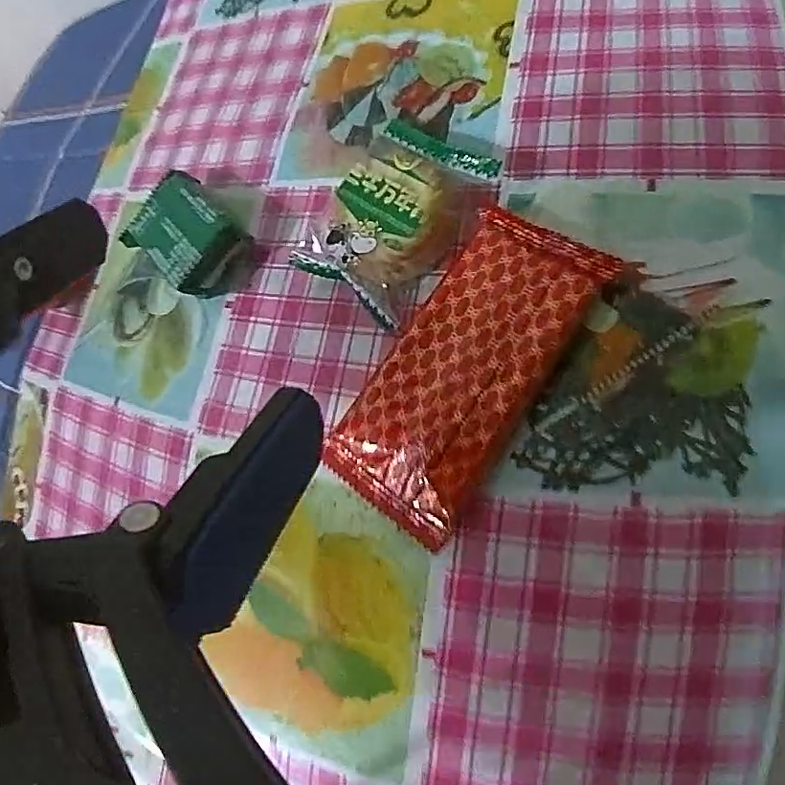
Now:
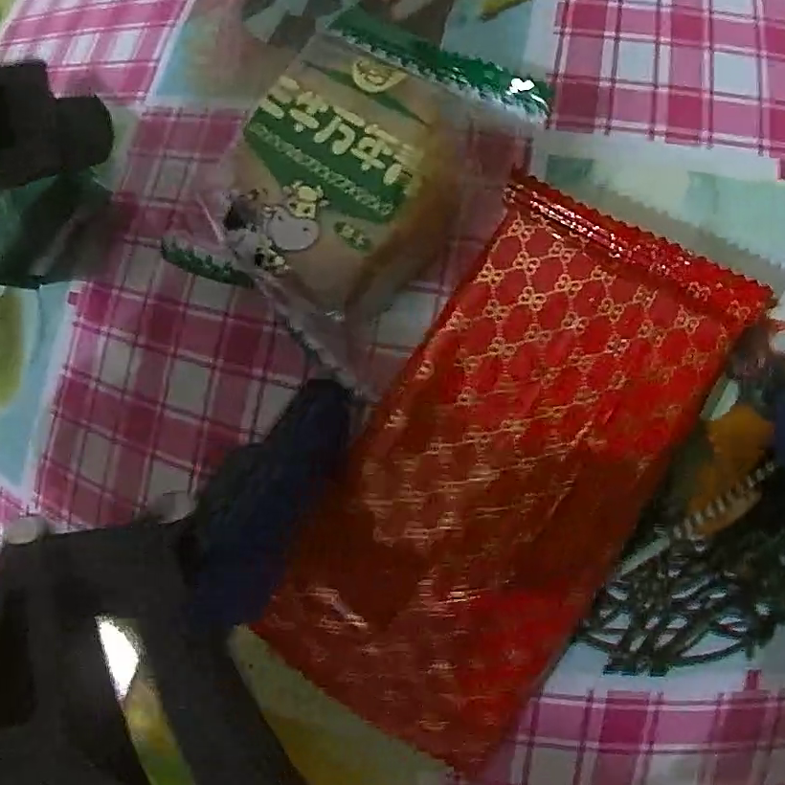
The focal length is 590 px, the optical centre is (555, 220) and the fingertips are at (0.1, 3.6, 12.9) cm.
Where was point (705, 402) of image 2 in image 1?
[590, 318]
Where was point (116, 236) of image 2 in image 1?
[258, 265]
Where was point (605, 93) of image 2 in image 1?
[540, 155]
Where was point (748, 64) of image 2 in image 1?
[629, 123]
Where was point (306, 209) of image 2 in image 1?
[370, 232]
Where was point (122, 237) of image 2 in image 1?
[262, 265]
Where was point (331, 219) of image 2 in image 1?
[383, 237]
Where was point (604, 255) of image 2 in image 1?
[529, 245]
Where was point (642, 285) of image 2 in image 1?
[552, 256]
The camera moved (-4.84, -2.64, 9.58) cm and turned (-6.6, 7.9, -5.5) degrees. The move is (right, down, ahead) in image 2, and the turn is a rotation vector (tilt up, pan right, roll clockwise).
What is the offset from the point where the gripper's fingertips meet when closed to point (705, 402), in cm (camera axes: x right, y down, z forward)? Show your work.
In image 1: (590, 318)
Lens distortion: small
Corrected for the turn = (590, 318) rotated by (6.6, -7.9, 5.5) degrees = (502, 248)
Disparity in x = 502 - 705 = -203 px
Pixels from centre = 502 - 555 = -53 px
Depth = (focal length * move right - pixels from centre * move ahead) / disparity = (590 * (-4.84) - (-53) * 9.58) / (-203) = (-2855.6 - (-507.74)) / (-203) = -2347.86 / (-203) = 11.6 cm
Right of the camera ≈ 3.1 cm
Down from the camera ≈ 3.8 cm
From the fingertips = (right, down, depth) - fingertips = (3.1, 3.8, 11.6) - (0.1, 3.6, 12.9) = (3.0, 0.2, -1.3) cm
Between the fingers? maybe
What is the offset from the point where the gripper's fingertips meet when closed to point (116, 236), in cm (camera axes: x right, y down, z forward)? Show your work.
In image 1: (258, 265)
Lens distortion: noticeable, but triangulation still works here
Corrected for the turn = (258, 265) rotated by (6.6, -7.9, 5.5) degrees = (148, 163)
Disparity in y = 163 - 236 = -73 px
Pixels from centre = 163 - 220 = -57 px
Depth = (focal length * move down - pixels from centre * move ahead) / disparity = (590 * (-2.64) - (-57) * 9.58) / (-73) = (-1557.6 - (-546.06)) / (-73) = -1011.54 / (-73) = 13.9 cm
Right of the camera ≈ -13.0 cm
Down from the camera ≈ 0.5 cm
From the fingertips = (right, down, depth) - fingertips = (-13.0, 0.5, 13.9) - (0.1, 3.6, 12.9) = (-13.1, -3.1, 1.0) cm
Between the fingers? no
